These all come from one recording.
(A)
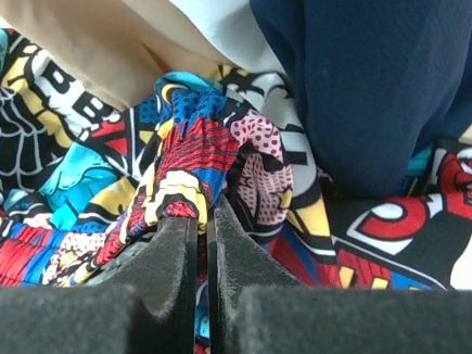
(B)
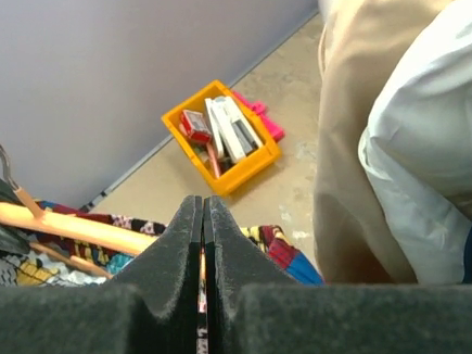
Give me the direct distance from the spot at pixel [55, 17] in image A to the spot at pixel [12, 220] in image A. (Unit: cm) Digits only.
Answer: 10.3
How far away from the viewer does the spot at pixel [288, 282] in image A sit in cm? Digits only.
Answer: 8.2
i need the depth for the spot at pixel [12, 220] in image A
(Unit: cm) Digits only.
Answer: 23.2
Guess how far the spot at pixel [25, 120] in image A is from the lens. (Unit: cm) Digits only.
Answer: 27.0
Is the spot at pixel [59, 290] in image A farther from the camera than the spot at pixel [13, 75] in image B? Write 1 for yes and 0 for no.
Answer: 0
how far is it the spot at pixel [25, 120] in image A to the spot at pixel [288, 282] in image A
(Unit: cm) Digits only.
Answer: 23.6
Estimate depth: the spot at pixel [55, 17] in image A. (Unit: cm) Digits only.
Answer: 22.3
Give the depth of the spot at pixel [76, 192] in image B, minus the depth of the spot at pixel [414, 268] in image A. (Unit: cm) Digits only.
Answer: 64.8
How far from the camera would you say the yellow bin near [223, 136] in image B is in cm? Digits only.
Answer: 74.8
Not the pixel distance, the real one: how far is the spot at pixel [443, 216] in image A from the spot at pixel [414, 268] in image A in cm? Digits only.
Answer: 3.3
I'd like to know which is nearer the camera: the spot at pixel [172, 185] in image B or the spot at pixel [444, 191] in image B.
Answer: spot at pixel [444, 191] in image B
